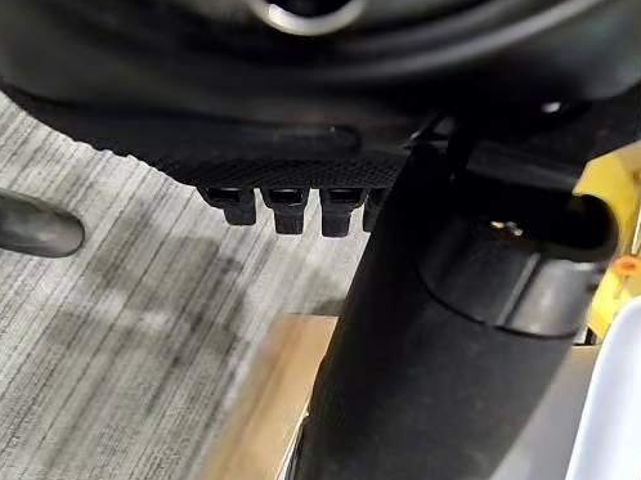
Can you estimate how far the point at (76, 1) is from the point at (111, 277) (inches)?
20.5 inches.

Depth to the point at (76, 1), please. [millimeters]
46 millimeters.

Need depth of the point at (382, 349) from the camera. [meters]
0.061 meters.

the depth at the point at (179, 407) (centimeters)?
51.4 centimeters.

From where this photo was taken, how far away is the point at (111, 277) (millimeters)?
502 millimeters.

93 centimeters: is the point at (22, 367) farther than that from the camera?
No.

